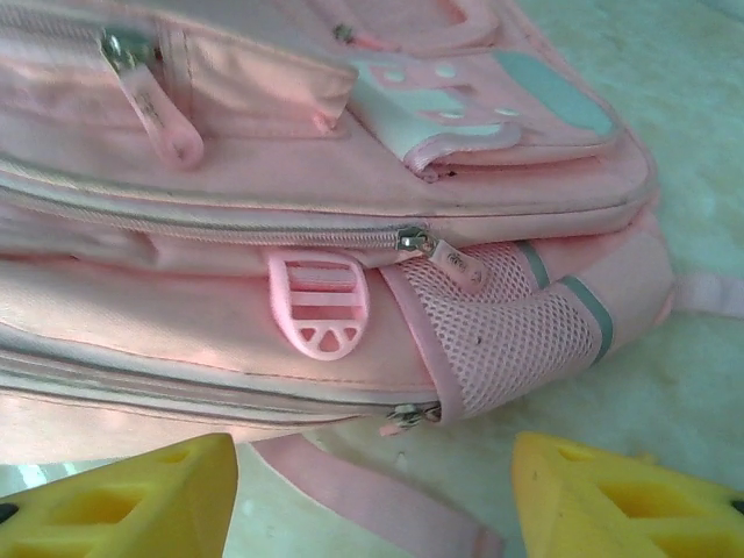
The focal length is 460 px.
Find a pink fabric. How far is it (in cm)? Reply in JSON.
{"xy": [380, 505], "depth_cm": 22.0}
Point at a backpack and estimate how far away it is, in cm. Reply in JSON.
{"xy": [293, 217], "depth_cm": 15.5}
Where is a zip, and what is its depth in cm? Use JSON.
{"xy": [128, 51], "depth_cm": 12.8}
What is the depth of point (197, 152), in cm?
14.6
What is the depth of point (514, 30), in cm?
31.1
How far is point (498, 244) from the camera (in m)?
0.207
